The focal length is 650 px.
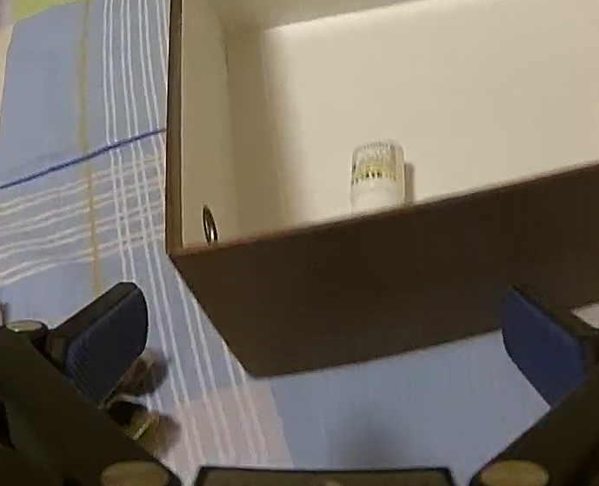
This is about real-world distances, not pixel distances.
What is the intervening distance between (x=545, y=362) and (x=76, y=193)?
33.9 centimetres

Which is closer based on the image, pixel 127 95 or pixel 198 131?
pixel 198 131

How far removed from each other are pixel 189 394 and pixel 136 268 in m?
0.08

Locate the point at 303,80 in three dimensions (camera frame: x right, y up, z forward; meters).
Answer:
(0.002, 0.104, 0.407)

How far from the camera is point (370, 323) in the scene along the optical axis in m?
0.27

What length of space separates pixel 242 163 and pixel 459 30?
6.73 inches

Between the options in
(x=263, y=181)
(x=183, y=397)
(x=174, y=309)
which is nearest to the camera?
(x=183, y=397)

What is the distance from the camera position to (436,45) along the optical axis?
0.41 metres

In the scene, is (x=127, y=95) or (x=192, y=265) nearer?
(x=192, y=265)

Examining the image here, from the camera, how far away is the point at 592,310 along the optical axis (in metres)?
0.30

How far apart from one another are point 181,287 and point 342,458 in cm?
12.6

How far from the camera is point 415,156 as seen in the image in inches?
14.31

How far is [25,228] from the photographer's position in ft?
1.26

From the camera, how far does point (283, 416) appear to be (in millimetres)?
300

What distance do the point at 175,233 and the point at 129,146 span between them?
0.21m

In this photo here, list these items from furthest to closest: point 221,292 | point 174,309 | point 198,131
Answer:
point 174,309 > point 198,131 > point 221,292

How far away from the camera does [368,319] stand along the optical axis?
0.27 meters

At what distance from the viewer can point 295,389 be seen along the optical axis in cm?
30.6

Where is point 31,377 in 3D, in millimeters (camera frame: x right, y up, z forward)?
(-37, -20, 84)

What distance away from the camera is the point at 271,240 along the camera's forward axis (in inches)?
8.18

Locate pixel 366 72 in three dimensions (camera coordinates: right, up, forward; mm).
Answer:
(43, 108, 402)

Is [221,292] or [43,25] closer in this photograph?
[221,292]

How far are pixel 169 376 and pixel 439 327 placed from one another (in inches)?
5.32
